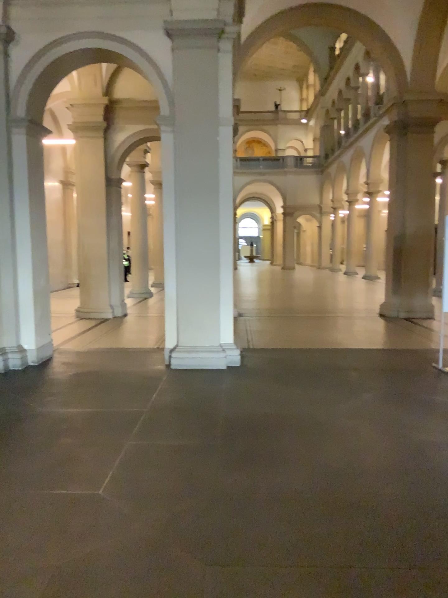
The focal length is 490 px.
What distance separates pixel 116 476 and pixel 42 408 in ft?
5.49

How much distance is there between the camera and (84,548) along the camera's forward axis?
8.27 ft

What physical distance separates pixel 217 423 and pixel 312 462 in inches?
42.0

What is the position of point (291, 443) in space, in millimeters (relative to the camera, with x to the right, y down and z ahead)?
(535, 1178, 3844)

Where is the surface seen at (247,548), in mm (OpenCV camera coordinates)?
(124, 1308, 2520)

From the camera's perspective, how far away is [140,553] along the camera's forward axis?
248cm

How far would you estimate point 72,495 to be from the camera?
306 centimetres

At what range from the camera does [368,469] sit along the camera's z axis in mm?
3393

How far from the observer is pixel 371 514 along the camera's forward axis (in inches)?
112

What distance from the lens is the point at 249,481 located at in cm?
323

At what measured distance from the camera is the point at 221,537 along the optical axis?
2.62 m

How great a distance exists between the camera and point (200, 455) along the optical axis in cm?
364

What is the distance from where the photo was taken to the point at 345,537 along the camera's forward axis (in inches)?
103

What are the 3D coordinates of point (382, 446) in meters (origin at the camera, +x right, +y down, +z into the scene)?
(1.22, 1.18, 3.79)
